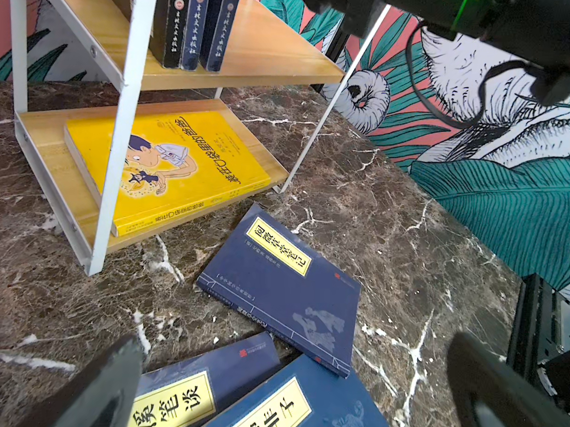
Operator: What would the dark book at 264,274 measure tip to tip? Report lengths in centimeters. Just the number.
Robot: 18.5
